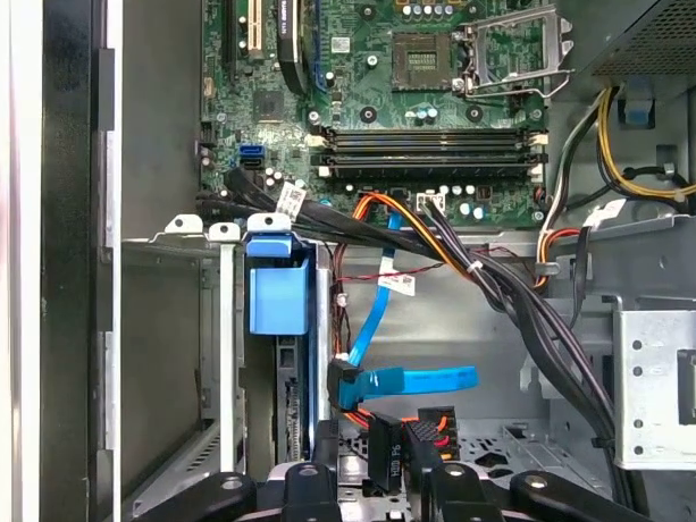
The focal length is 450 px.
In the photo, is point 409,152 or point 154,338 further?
point 409,152

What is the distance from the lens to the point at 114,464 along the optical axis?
0.544 feet

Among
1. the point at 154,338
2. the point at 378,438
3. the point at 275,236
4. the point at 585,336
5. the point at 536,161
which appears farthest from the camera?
the point at 585,336

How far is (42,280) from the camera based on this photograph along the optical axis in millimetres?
162

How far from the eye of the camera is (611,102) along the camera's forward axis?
0.305 meters

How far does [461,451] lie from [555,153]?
21.8 centimetres

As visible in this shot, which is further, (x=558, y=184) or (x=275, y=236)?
(x=558, y=184)

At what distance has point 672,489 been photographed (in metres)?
0.185

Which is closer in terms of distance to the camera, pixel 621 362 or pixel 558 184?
pixel 621 362

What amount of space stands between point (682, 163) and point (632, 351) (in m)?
0.229

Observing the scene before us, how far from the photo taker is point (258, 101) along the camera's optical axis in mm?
322

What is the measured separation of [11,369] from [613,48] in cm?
46.6

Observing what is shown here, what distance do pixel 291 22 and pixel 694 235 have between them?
0.735ft

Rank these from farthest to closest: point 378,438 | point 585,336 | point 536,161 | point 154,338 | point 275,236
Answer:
1. point 585,336
2. point 536,161
3. point 154,338
4. point 275,236
5. point 378,438

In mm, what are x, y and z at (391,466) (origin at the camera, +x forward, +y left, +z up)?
(152, -15, -70)

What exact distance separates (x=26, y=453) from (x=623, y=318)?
0.409 metres

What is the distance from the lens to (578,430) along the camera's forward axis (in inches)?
10.95

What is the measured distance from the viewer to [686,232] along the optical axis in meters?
0.183

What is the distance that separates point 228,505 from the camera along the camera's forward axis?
9.9cm

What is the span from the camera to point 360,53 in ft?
1.061

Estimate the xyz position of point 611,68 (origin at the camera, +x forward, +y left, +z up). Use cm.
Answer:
(28.1, -16.4, 12.0)

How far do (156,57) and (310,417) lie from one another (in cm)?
20.4

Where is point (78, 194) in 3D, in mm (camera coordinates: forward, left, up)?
(163, 98, 24)
